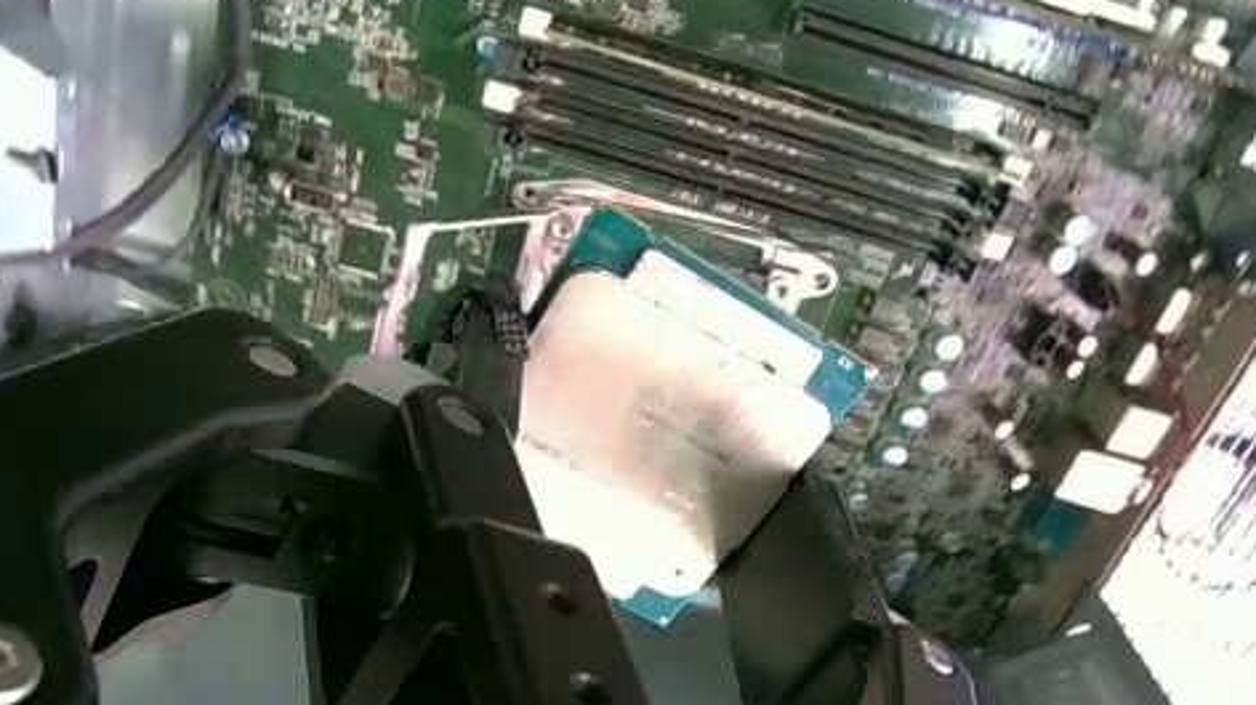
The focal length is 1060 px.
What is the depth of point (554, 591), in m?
0.09
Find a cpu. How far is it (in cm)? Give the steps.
Pixel: (669, 432)
Opposite edges: (523, 335), (775, 503)
Size in the image = sqrt((775 - 523)^2 + (503 - 335)^2) = 303 px
Real size ≈ 4.6 cm
Distance from the camera = focal length * real size / size in the image = 1060 * 4.6 / 303 = 16.1 cm
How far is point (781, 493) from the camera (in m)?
0.16
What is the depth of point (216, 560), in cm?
10.6
